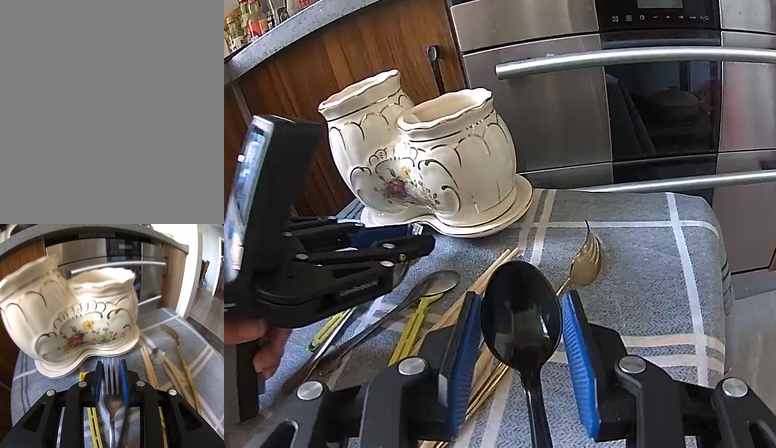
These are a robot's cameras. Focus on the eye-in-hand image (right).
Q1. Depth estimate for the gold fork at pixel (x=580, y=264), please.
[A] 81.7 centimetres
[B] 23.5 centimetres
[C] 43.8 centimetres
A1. [B] 23.5 centimetres

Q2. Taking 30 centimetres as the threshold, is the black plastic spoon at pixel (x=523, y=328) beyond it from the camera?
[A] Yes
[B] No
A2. [B] No

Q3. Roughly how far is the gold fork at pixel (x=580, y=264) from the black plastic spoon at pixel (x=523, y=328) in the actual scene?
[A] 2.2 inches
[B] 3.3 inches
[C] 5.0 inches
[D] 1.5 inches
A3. [C] 5.0 inches

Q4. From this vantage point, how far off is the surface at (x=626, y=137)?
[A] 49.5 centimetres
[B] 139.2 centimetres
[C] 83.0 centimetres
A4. [A] 49.5 centimetres

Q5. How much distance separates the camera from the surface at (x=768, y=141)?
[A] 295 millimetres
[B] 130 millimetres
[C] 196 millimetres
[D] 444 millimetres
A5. [D] 444 millimetres

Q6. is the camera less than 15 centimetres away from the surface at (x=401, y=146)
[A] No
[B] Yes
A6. [A] No

